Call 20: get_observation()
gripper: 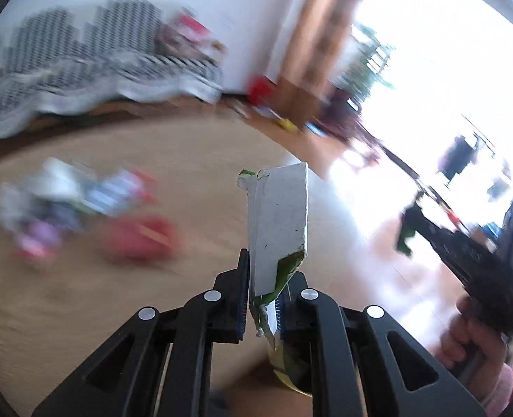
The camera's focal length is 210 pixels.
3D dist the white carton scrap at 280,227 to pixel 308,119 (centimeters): 217.8
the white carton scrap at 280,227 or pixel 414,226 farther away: pixel 414,226
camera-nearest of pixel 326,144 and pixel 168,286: pixel 168,286
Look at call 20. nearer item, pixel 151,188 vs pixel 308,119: pixel 151,188
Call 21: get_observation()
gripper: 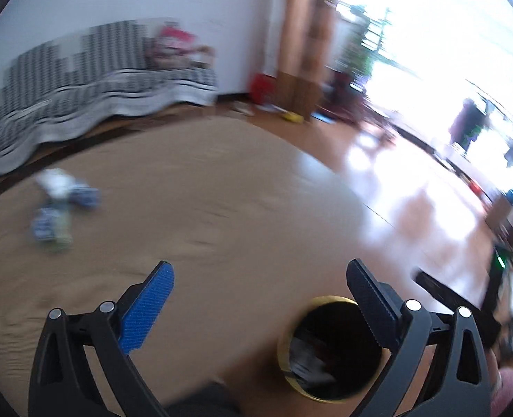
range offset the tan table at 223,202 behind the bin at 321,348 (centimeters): 14.9
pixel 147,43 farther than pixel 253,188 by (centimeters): 69.0
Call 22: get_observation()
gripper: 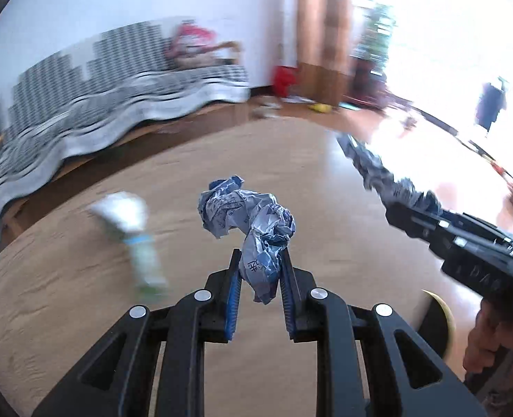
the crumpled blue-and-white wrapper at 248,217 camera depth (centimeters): 12.5
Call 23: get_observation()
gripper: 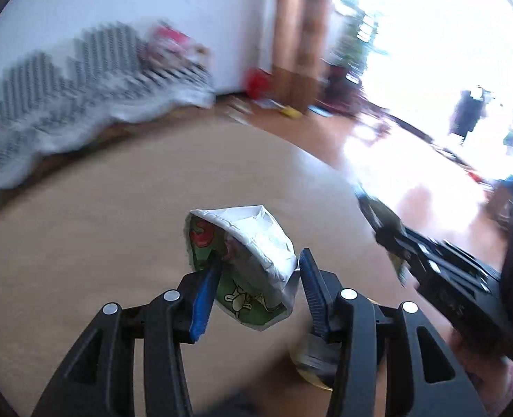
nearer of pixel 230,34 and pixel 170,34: pixel 170,34
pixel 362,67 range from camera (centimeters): 198.6
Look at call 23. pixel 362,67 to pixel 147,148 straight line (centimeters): 272.1
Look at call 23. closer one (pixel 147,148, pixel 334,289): pixel 334,289
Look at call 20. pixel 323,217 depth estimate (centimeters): 42.5
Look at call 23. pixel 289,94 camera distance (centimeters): 197.2
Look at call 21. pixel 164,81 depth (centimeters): 92.6
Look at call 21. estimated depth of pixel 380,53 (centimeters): 193.9
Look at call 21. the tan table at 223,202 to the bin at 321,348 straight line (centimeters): 24.6
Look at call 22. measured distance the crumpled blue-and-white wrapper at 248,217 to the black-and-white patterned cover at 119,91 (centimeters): 118.9
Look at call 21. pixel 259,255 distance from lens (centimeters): 26.9
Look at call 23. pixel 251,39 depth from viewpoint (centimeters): 181.3
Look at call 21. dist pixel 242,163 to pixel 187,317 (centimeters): 30.8
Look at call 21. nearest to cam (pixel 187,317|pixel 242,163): pixel 187,317
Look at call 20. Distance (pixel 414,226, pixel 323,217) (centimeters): 24.5
